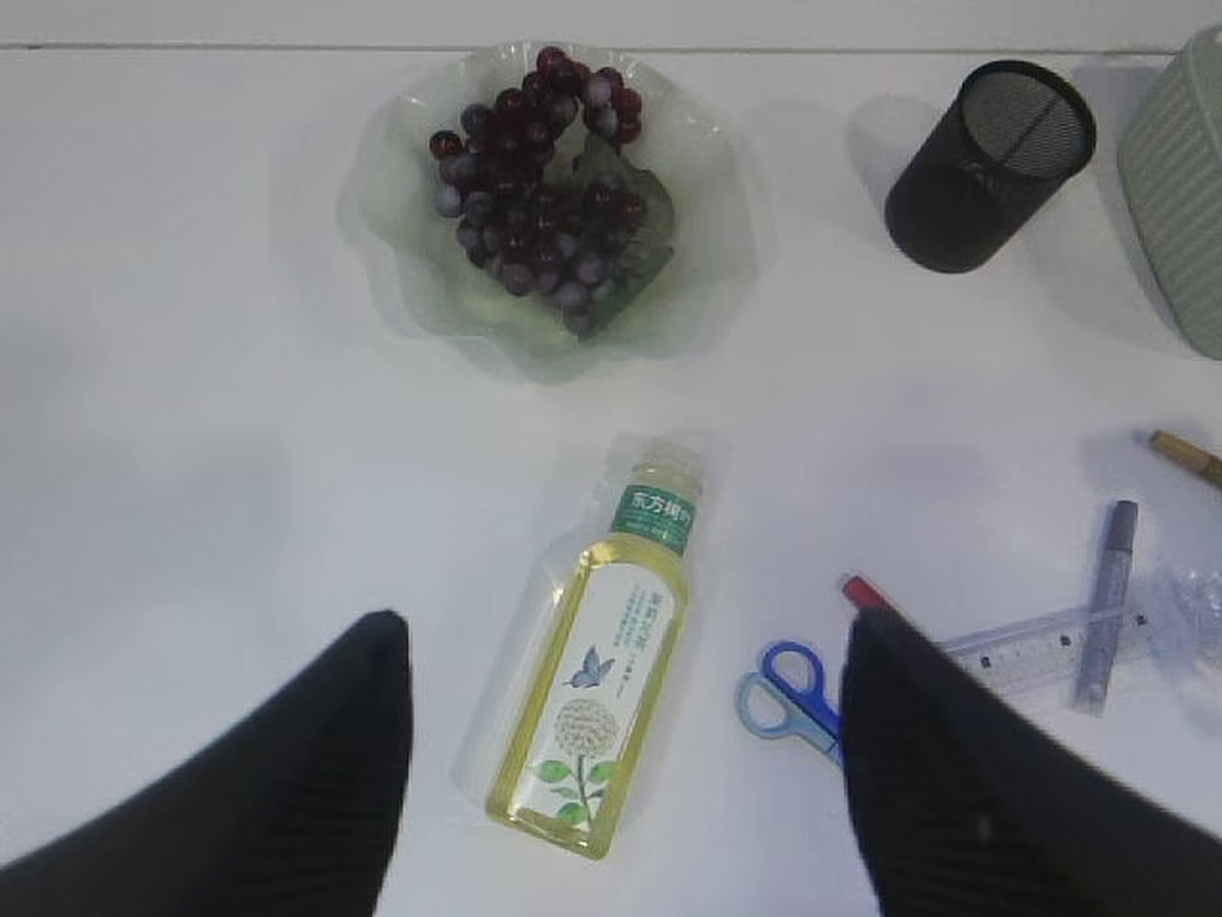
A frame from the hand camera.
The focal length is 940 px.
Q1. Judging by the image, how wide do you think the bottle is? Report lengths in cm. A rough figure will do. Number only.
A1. 6

